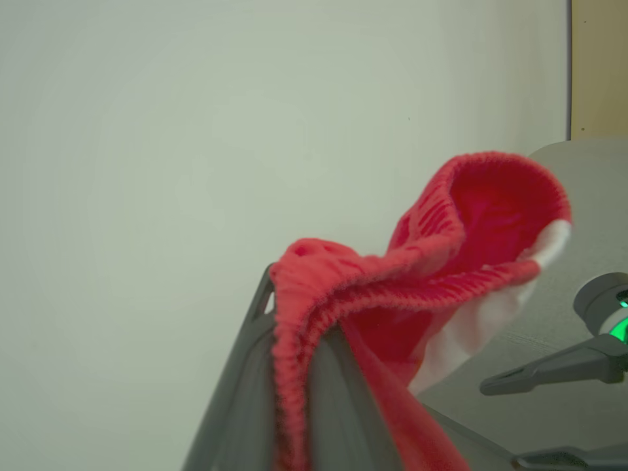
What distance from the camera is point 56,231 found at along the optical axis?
37.6cm

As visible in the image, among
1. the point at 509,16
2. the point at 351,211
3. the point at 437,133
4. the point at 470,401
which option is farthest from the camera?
the point at 509,16

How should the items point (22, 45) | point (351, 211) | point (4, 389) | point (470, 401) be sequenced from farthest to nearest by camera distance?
point (351, 211) → point (470, 401) → point (4, 389) → point (22, 45)

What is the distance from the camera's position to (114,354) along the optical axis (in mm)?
441

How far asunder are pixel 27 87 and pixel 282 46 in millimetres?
371

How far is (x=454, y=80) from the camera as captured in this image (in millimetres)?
869

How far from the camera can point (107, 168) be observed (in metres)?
0.40

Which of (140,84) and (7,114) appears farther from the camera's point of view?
(140,84)

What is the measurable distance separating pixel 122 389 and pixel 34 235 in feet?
0.83

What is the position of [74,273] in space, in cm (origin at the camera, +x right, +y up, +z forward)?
(-31.2, -5.0, 39.6)

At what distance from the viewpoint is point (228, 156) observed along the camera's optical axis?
503mm

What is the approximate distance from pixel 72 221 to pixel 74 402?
0.25 meters

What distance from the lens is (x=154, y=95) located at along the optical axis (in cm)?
41.9

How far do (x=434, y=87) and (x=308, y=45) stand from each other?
0.41m

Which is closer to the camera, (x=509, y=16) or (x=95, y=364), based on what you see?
(x=95, y=364)

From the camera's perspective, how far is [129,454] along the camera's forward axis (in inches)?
18.60

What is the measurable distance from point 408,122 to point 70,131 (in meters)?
0.68

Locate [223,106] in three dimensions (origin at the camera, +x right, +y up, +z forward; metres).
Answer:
(-0.139, 0.200, 0.483)

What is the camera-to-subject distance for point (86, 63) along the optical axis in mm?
363

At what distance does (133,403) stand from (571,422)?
597 mm

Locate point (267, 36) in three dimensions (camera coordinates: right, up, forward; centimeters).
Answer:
(-7.5, 32.4, 50.6)

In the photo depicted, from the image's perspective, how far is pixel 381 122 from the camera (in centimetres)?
71.1

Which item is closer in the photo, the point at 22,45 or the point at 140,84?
the point at 22,45
